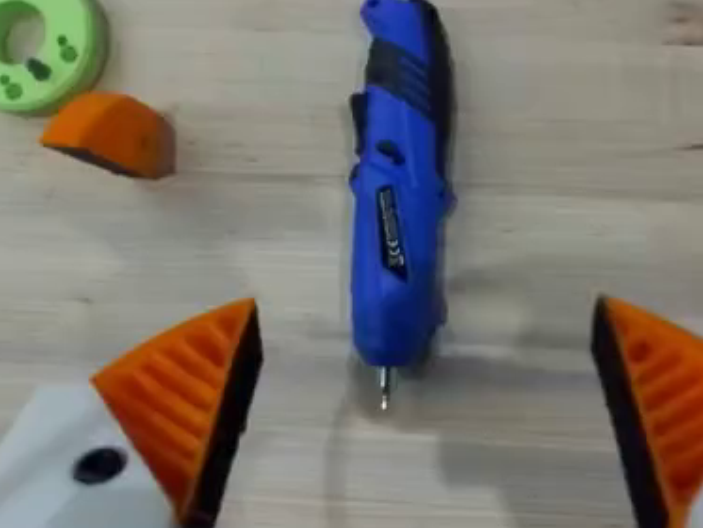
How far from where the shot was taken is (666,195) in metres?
0.384

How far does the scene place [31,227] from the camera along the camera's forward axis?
43.3cm

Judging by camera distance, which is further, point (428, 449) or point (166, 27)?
point (166, 27)

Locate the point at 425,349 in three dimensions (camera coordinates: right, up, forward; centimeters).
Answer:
(4.3, -5.0, 39.8)

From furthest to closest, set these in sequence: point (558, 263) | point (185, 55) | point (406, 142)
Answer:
point (185, 55) > point (558, 263) > point (406, 142)

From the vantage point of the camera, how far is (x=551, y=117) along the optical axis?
0.395 m

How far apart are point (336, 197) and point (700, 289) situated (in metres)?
0.217

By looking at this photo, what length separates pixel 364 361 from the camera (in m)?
0.372

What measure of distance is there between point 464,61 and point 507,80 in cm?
2.8

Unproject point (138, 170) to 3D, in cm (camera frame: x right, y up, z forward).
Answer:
(-11.6, 5.1, 39.2)

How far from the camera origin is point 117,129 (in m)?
0.368

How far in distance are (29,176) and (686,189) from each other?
15.30 inches

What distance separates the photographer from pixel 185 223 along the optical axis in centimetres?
42.1

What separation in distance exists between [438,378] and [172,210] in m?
0.186

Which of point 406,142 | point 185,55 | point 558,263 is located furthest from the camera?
point 185,55

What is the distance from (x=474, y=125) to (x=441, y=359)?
0.453 feet

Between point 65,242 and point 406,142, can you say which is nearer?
point 406,142

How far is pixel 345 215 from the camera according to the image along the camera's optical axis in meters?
0.408

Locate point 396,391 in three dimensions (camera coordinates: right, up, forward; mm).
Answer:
(27, -74, 399)

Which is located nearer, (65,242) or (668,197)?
(668,197)

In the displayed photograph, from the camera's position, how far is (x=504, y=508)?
1.271 feet

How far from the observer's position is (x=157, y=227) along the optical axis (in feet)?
1.387

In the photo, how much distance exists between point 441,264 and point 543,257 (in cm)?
5.9
